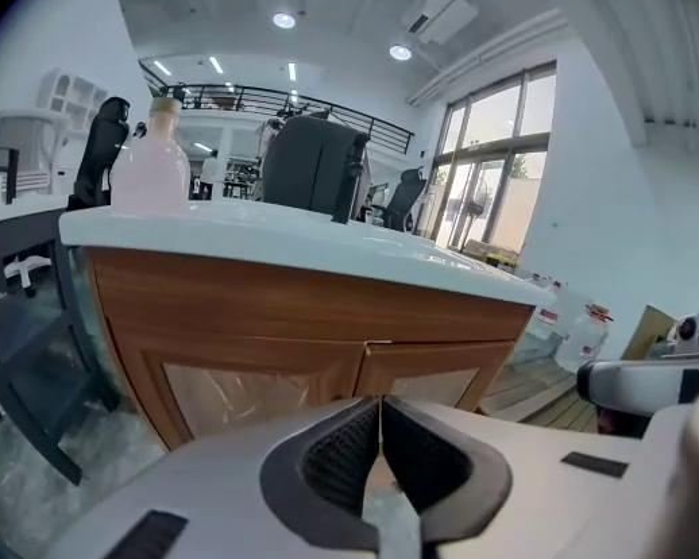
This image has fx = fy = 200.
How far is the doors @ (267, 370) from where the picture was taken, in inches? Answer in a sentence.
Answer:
Seen from the camera, the doors @ (267, 370) lies at a depth of 7.4 in.
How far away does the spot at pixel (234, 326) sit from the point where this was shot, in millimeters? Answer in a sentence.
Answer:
The spot at pixel (234, 326) is at a depth of 166 mm.
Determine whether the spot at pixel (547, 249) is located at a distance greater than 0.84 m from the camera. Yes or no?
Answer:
yes
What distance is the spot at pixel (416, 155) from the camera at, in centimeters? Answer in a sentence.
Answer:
From the viewpoint of this photo, the spot at pixel (416, 155) is 540.8 cm away.
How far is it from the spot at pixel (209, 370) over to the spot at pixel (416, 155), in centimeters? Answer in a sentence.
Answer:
The real-world distance between the spot at pixel (209, 370) and the spot at pixel (416, 155) is approximately 678.2 cm.
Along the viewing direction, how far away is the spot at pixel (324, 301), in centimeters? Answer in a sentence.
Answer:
The distance between the lens and the spot at pixel (324, 301) is 17.7 cm.
